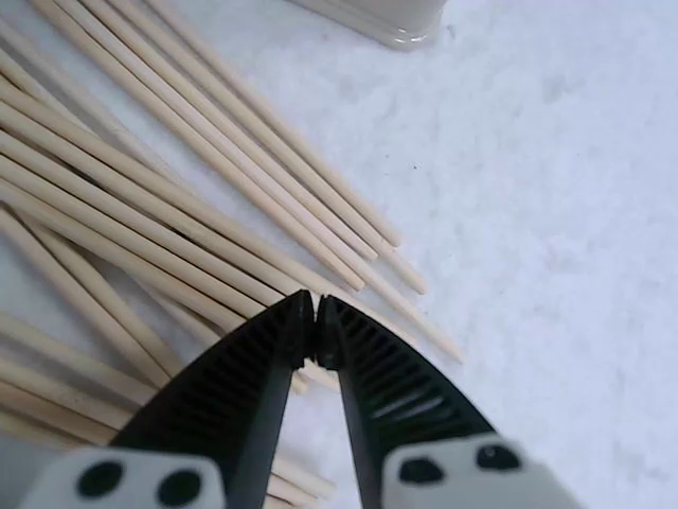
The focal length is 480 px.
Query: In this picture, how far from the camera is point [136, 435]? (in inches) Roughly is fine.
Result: 3 in
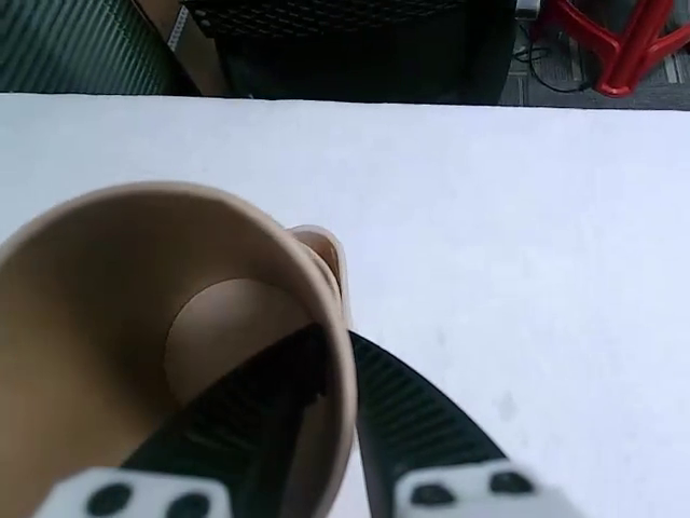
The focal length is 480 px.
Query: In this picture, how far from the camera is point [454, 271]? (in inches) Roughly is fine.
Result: 14 in
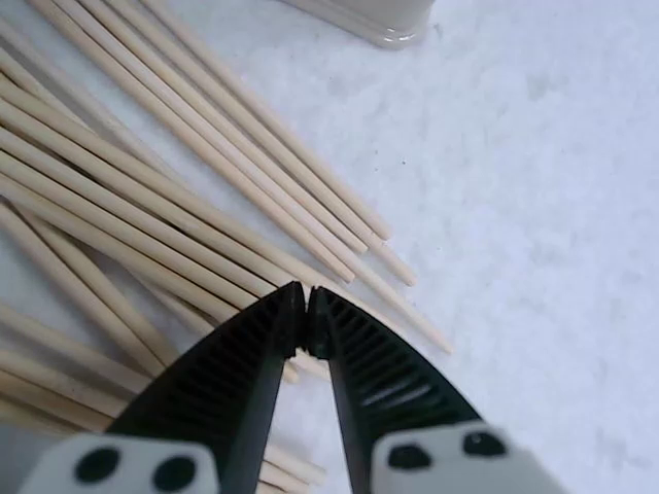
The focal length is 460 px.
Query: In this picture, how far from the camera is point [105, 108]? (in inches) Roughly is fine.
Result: 6 in
